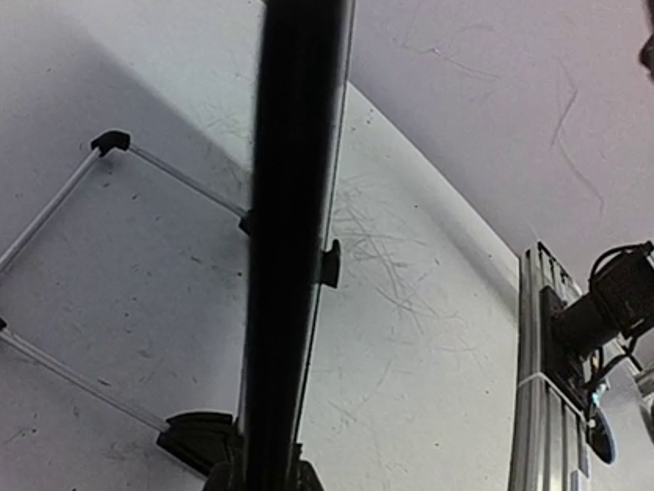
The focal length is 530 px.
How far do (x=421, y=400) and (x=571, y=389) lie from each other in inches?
9.69

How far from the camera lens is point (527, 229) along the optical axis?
2.407ft

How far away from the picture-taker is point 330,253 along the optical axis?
40.0 centimetres

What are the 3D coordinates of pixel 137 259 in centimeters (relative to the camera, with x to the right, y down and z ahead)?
(-9.9, 0.8, 26.7)

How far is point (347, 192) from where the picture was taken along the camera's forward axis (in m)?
0.49

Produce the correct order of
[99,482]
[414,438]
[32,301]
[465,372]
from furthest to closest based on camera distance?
1. [465,372]
2. [414,438]
3. [32,301]
4. [99,482]

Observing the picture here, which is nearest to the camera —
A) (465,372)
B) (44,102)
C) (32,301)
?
(32,301)

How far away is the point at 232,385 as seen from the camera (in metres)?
0.26

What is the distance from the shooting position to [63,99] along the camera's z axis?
0.30 m

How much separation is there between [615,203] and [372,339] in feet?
1.66

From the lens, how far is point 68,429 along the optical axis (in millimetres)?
186

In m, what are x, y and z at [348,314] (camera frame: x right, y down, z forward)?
(0.015, 0.048, 0.368)

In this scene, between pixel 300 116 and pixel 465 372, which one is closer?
pixel 300 116

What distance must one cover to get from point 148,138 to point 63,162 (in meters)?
0.08

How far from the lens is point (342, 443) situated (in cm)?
28.5

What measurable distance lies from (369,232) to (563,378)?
0.26 metres

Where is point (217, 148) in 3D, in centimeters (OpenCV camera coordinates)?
(-8.1, -7.2, 38.5)

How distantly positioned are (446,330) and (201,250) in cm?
23.8

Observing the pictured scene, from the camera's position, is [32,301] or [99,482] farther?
[32,301]

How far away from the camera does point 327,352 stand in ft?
1.08

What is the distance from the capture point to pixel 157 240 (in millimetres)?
287

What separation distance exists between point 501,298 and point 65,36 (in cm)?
51.2

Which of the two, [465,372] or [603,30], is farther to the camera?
[603,30]
